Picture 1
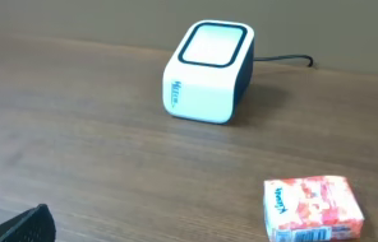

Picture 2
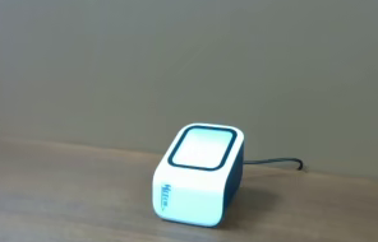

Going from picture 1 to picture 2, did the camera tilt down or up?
Up

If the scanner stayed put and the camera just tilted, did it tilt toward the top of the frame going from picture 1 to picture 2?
Yes

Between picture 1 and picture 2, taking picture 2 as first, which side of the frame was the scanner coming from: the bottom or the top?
The bottom

